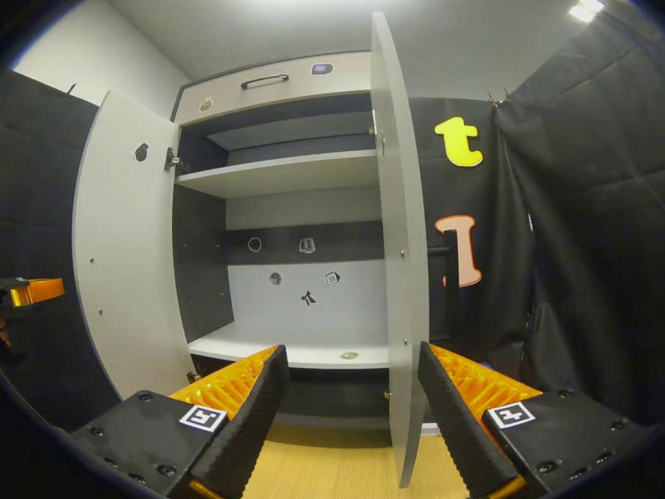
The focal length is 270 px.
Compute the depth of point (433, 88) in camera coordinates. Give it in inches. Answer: 41.5 inches
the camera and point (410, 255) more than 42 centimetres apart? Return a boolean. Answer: False
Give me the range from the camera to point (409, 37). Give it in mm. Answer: 1044 millimetres
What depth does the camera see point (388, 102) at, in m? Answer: 0.227 metres
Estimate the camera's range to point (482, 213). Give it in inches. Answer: 37.1 inches
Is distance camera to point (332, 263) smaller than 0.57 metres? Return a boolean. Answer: False
